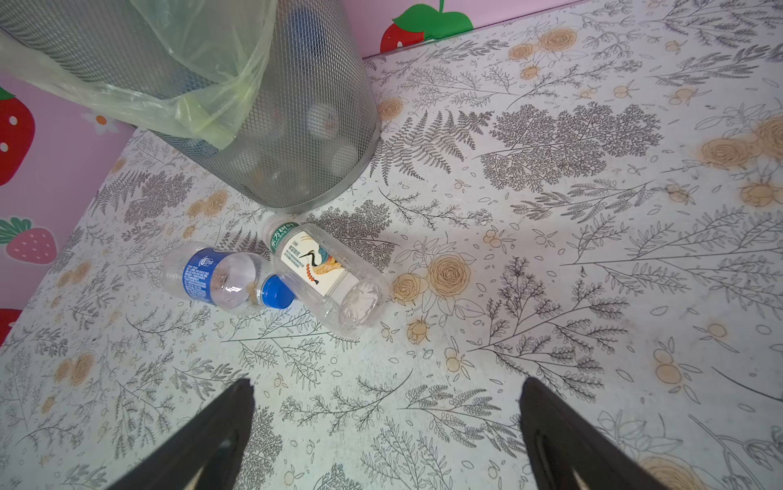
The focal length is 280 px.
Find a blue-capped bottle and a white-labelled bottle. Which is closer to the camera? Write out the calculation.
Blue-capped bottle: at (229, 279), depth: about 27.4 cm
White-labelled bottle: at (335, 283), depth: about 21.1 cm
Depths: 21.1 < 27.4
Closer to the camera: white-labelled bottle
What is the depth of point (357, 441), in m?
0.223
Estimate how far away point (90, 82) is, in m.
0.187
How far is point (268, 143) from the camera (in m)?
0.250
